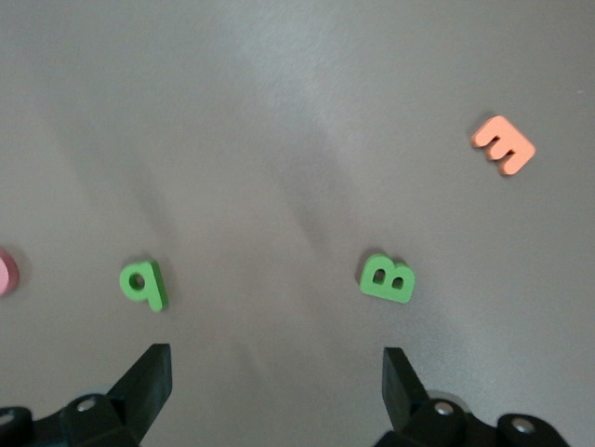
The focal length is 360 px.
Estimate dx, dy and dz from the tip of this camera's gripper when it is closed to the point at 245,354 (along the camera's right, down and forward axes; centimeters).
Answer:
(-2.6, 2.1, 7.3)

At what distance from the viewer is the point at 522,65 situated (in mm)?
205

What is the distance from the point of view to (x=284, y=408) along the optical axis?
9.45 inches

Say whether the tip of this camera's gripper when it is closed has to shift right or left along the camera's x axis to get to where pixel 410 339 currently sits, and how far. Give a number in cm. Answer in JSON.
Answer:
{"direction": "right", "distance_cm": 8.0}

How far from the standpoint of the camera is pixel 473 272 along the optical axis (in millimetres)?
221

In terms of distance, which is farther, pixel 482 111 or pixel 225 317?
pixel 225 317

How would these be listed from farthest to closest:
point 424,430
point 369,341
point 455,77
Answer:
1. point 369,341
2. point 455,77
3. point 424,430

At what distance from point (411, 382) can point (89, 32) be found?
25.7cm

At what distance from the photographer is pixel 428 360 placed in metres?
0.230

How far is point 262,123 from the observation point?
0.715 ft

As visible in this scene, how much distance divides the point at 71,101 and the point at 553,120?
11.48 inches

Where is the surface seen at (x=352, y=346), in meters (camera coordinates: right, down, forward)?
(0.034, 0.077, 0.232)

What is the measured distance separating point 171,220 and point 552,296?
0.242 metres

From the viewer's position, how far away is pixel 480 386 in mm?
230

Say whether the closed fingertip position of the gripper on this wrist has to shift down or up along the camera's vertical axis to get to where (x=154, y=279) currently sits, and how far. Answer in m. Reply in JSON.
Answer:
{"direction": "up", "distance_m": 0.029}

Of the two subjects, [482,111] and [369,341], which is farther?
[369,341]

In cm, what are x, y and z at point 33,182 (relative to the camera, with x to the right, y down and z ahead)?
(-17.4, -2.9, 23.2)

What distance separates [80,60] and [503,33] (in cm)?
25.2

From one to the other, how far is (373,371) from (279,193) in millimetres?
129

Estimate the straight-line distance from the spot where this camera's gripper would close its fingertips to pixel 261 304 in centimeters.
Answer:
7.1

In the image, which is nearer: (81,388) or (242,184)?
(242,184)

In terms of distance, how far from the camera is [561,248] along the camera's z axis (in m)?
0.216

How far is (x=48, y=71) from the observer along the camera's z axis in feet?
0.728

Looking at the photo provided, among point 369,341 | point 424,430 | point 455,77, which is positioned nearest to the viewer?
point 424,430

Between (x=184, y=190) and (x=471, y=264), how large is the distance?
0.184m

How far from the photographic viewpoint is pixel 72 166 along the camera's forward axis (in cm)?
22.9

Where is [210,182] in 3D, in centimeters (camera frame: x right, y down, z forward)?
(-5.6, -2.8, 22.4)
